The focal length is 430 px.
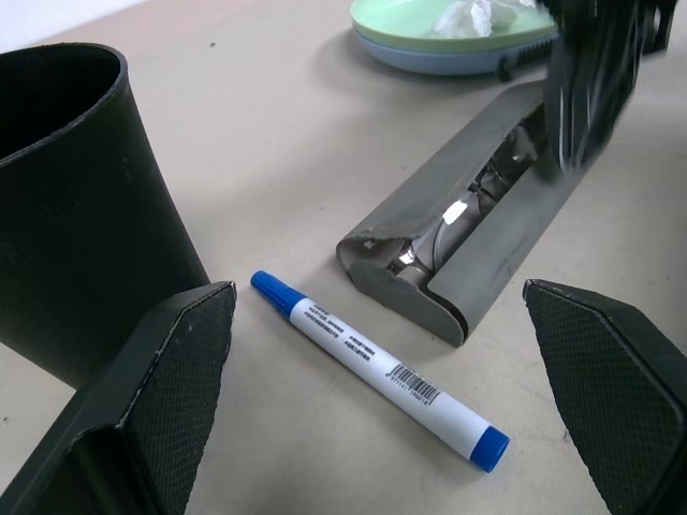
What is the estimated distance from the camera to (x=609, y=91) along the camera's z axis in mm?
179

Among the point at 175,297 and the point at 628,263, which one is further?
the point at 628,263

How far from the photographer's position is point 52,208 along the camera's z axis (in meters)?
0.093

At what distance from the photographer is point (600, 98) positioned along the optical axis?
0.179 m

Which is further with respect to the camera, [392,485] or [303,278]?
[303,278]

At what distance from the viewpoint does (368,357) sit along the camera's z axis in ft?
0.523

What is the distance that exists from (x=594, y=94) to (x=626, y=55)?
2.0cm

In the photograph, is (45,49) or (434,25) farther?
(434,25)

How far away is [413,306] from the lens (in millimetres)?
178

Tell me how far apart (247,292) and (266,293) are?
0.018 m

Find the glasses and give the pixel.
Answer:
(456, 220)

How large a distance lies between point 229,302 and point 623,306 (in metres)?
0.082

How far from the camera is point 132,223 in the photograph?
0.115 m

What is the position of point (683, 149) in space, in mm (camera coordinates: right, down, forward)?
(195, -63, 238)

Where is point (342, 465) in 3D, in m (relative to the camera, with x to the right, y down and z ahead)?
(0.000, 0.073, 0.149)

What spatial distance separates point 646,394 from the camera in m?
0.061

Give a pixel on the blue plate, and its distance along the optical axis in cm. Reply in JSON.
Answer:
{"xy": [429, 59], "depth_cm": 29.9}

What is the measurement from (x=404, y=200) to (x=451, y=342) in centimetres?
6.9

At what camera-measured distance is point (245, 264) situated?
0.221 meters
